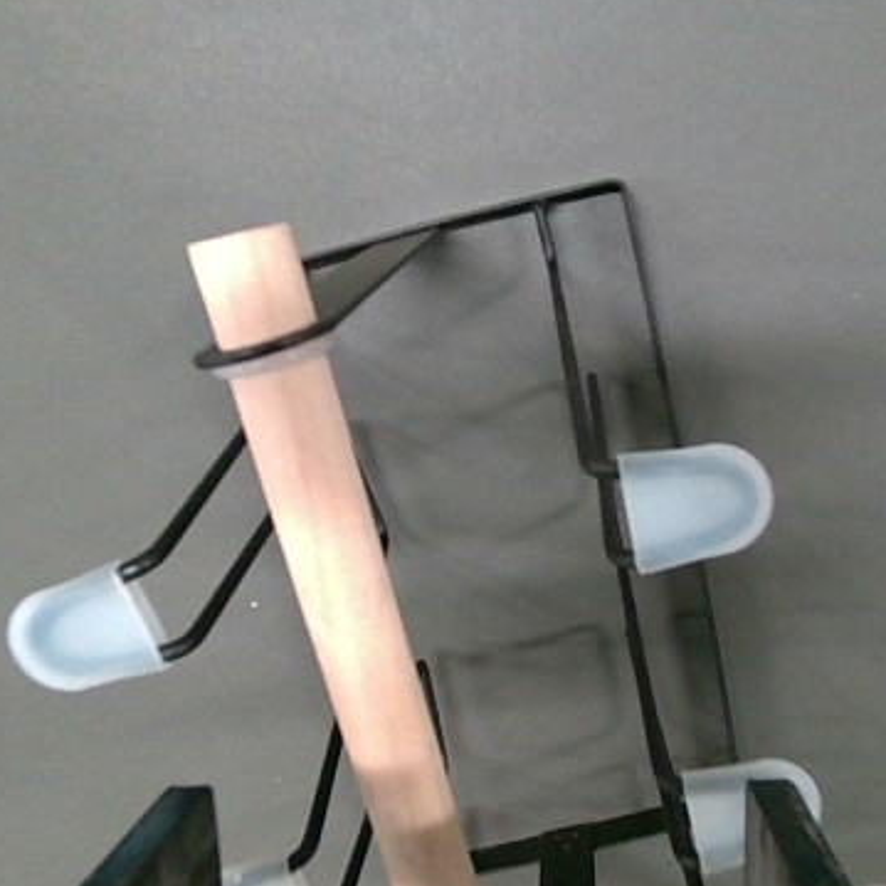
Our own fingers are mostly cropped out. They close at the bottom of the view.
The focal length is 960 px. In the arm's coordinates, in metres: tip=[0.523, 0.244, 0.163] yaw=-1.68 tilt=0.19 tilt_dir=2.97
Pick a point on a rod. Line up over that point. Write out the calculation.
Rod: pixel (341, 576)
Spot straight below the gripper: (485, 851)
Gap right in the image ≈ -0.017 m
Gap up in the image ≈ 0.056 m
Image right, in the arm's axes = (cos(yaw), sin(yaw)) = (cos(-1.68), sin(-1.68)) = (-0.109, -0.994)
Image up, in the arm's axes = (-sin(yaw), cos(yaw)) = (0.994, -0.109)
Move = gap right × image right + gap up × image up = -0.017 × (-0.109, -0.994) + 0.056 × (0.994, -0.109) = (0.058, 0.011) m
Goal = tip + move = (0.523, 0.244) + (0.058, 0.011) = (0.581, 0.255) m
Distance to move = √(0.058² + 0.011²) = 0.059 m
Lined up before moving (within 0.02 m)? 0.059 ≥ 0.02, so no
